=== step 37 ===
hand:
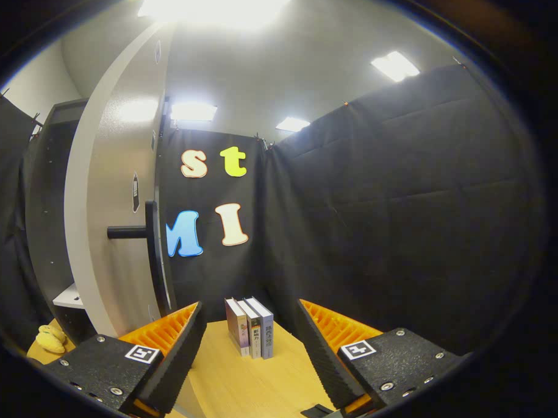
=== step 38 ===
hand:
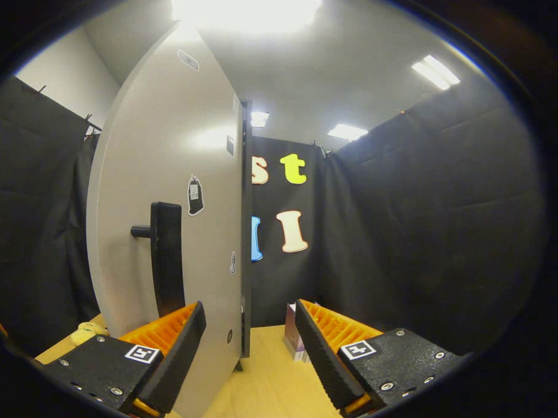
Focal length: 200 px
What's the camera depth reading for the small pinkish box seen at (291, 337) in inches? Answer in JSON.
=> {"result_in": 23.2}
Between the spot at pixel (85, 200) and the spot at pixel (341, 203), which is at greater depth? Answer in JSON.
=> {"result": "spot at pixel (341, 203)"}
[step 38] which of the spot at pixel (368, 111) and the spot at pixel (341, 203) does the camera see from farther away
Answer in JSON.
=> {"result": "spot at pixel (368, 111)"}
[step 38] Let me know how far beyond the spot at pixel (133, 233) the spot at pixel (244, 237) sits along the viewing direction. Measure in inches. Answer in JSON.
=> {"result_in": 14.1}
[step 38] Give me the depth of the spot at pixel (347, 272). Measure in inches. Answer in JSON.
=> {"result_in": 42.1}
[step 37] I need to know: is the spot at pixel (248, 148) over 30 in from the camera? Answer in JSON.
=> {"result": true}
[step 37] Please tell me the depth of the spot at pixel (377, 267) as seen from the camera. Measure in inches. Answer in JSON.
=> {"result_in": 29.7}
